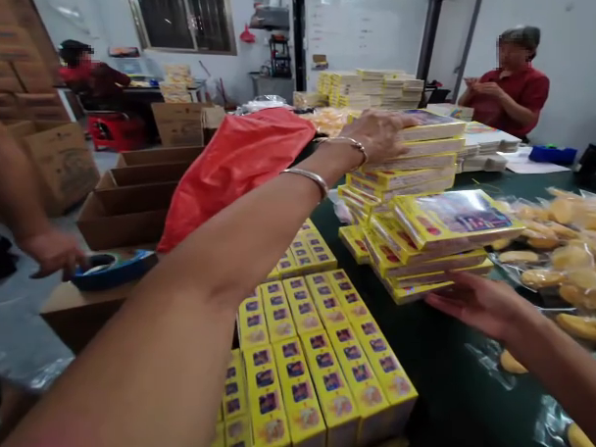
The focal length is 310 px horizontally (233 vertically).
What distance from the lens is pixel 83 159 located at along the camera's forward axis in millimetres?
2357

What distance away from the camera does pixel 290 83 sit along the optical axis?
3512 mm

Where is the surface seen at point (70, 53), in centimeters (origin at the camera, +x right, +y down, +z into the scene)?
(-178.9, -179.1, 249.1)

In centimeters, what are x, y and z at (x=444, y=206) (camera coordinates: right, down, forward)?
(19.3, -2.7, 38.2)

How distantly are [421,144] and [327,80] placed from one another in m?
1.551

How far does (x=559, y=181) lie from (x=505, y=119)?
75.0 cm

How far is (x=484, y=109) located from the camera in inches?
53.90

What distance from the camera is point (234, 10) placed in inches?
145.51

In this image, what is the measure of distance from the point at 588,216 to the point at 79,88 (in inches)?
143.89

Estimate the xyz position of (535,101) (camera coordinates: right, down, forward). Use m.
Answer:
(1.177, -0.789, 1.232)

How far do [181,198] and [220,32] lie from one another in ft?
15.821

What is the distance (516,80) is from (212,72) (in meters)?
4.654

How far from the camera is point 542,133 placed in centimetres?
147.9

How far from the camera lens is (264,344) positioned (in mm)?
373

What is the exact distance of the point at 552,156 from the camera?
3.051 ft

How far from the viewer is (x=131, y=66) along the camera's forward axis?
4.009m

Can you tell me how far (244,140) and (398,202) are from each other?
67.1 cm

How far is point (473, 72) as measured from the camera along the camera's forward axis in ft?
7.511

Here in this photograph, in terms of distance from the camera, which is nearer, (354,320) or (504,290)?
(504,290)
